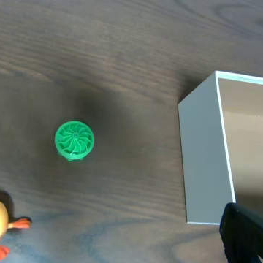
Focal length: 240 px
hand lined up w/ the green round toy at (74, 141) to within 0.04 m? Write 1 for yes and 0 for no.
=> 0
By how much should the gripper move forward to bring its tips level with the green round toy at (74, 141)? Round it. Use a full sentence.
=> The fingertips would draw level with the green round toy at (74, 141) after a forward move of 0.20 m.
